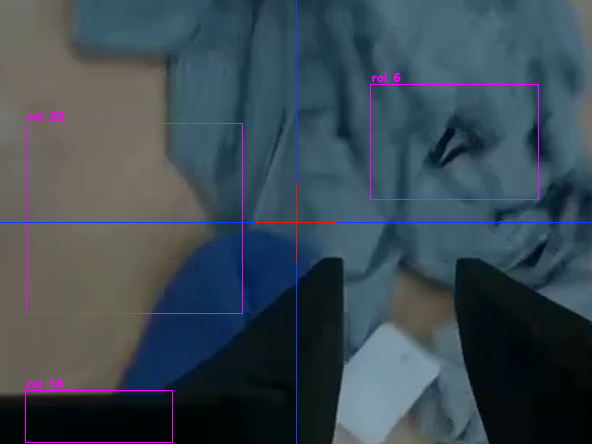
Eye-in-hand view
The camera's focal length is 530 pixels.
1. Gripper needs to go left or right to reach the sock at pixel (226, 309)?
Left
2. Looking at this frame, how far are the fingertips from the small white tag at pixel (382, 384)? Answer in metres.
0.157 meters
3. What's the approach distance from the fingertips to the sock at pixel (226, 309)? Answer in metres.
0.081 meters
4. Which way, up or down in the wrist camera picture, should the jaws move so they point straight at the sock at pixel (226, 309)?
Down
